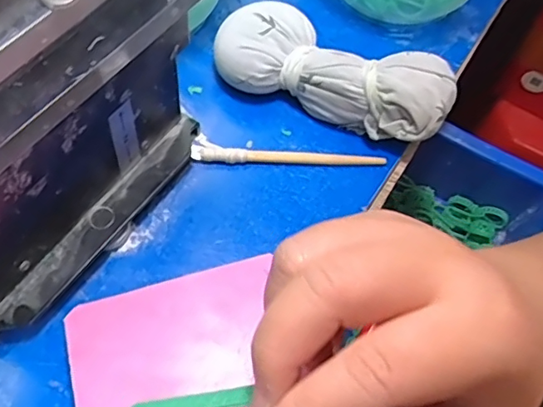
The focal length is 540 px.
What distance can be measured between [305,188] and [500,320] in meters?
0.162

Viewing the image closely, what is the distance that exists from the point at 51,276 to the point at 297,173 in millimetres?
143

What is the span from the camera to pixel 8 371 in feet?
0.794

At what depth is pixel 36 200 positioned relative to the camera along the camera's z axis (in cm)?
22.3

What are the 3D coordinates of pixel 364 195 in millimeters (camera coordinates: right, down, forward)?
(51, -5, 305)

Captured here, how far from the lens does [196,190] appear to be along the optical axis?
0.298 metres

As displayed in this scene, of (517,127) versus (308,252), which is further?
(517,127)

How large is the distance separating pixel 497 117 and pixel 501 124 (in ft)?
0.037

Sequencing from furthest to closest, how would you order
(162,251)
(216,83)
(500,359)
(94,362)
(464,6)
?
(464,6), (216,83), (162,251), (94,362), (500,359)

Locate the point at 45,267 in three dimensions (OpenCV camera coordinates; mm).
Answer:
(-109, 31, 253)

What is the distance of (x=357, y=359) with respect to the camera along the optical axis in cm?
14.6

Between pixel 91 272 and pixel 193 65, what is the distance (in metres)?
0.149

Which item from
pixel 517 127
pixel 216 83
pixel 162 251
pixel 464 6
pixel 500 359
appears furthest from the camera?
pixel 517 127

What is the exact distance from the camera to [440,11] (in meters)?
0.364

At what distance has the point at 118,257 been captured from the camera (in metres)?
0.275

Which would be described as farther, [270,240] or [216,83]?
[216,83]

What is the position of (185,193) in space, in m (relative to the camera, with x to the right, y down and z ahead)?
(-0.048, -0.006, 0.296)

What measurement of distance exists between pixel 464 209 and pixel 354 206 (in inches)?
7.44

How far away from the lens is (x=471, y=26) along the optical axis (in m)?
0.379

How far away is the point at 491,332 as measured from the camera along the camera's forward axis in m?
0.151

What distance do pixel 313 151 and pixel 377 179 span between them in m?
0.040

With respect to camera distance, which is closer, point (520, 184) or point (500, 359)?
point (500, 359)

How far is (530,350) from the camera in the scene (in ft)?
0.500
